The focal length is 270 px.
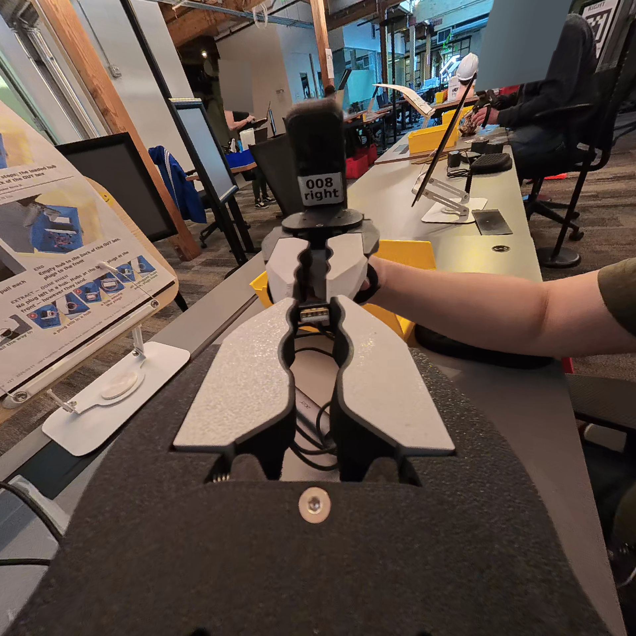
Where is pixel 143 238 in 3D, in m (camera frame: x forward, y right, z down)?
(0.461, -0.302, -0.136)

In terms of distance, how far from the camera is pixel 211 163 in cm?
94.8

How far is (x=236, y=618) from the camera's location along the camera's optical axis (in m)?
0.037

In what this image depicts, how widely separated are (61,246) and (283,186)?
120.1 cm

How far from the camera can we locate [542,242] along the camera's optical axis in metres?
1.838

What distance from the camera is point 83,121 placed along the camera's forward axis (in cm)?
339.3

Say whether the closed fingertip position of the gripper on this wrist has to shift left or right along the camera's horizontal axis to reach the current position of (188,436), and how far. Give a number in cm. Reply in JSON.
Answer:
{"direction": "left", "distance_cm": 3.0}

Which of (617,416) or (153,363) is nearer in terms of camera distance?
(617,416)

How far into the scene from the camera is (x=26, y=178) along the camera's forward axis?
14.32 inches

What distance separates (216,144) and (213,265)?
1953 mm

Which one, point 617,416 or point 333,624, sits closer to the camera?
point 333,624

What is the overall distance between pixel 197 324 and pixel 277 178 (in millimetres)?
1061

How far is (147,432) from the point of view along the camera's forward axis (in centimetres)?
6.5

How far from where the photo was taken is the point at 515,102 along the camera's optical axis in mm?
1724

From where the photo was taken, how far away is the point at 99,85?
7.093ft

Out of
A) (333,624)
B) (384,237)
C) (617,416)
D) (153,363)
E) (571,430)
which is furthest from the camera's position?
(384,237)

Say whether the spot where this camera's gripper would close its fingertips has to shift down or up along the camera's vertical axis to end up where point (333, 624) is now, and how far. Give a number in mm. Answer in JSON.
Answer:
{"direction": "down", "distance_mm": 51}

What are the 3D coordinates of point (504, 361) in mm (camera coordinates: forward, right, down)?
(366, 256, 59)

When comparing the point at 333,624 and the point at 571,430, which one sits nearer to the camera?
the point at 333,624

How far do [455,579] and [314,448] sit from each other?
1.063ft

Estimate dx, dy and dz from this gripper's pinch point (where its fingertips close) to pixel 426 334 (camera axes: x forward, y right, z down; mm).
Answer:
(276, 172, 34)

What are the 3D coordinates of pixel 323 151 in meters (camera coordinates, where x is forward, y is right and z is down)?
(0.215, 0.004, -0.134)

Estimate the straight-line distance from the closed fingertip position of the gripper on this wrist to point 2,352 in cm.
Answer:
41.8

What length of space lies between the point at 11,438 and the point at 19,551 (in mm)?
1804

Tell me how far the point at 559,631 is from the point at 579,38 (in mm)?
2206

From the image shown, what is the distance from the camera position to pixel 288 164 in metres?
1.459

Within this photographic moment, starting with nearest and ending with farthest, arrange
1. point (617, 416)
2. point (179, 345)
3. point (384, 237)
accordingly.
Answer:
point (617, 416) → point (179, 345) → point (384, 237)
